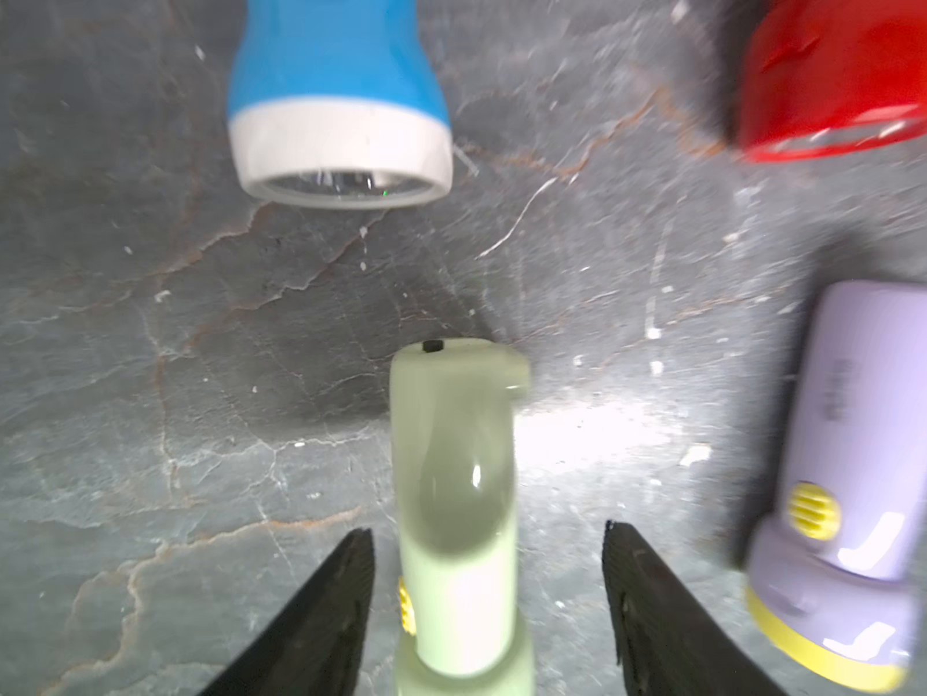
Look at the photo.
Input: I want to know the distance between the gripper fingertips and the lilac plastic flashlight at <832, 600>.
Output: Roughly 114 mm.
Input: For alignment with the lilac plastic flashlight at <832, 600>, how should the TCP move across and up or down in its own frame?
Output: 107 mm to the right; 37 mm down.
